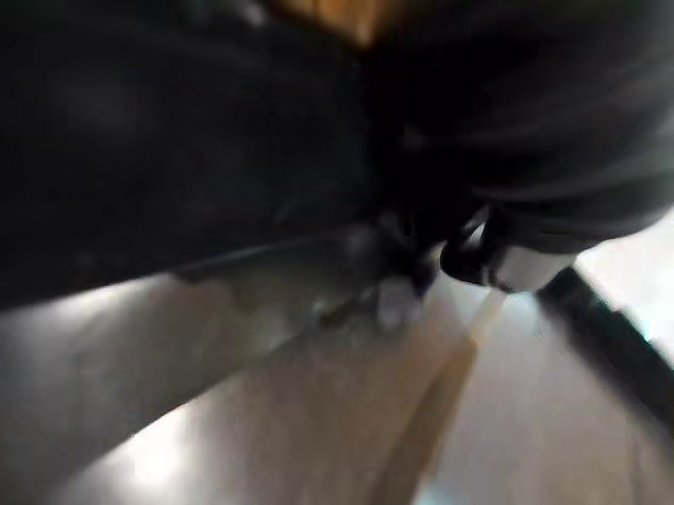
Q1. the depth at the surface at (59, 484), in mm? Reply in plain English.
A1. The surface at (59, 484) appears at a camera distance of 41 mm.

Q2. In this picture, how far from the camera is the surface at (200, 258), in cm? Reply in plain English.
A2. The camera sees the surface at (200, 258) at a depth of 7.6 cm.

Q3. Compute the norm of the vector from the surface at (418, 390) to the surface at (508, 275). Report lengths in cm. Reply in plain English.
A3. The surface at (418, 390) and the surface at (508, 275) sit about 4.2 cm from each other.

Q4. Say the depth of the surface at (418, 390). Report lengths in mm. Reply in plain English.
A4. From the viewpoint of this photo, the surface at (418, 390) is 92 mm away.

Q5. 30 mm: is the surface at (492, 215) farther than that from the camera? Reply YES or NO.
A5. YES

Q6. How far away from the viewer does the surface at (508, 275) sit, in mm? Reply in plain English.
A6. The range from the camera to the surface at (508, 275) is 75 mm.

